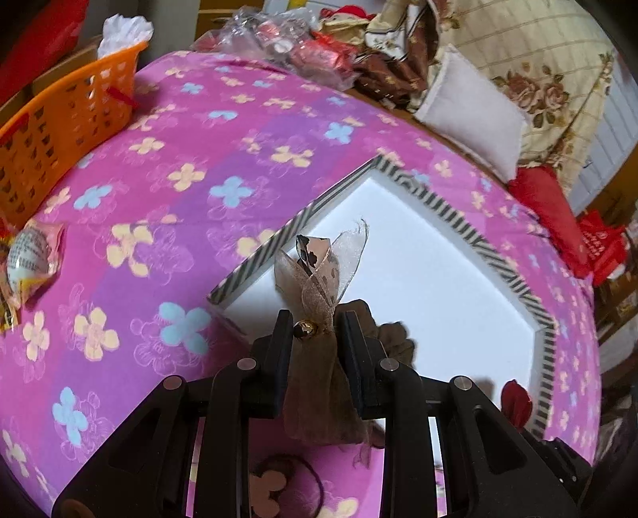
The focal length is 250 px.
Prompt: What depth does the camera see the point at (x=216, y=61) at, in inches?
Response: 15.0

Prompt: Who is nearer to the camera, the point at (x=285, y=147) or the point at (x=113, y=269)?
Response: point at (x=113, y=269)

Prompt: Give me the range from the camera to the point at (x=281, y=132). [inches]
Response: 11.2

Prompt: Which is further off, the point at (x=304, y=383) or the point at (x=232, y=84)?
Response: point at (x=232, y=84)

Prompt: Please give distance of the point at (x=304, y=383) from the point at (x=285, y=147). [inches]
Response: 10.0

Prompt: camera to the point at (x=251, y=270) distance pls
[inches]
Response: 5.8

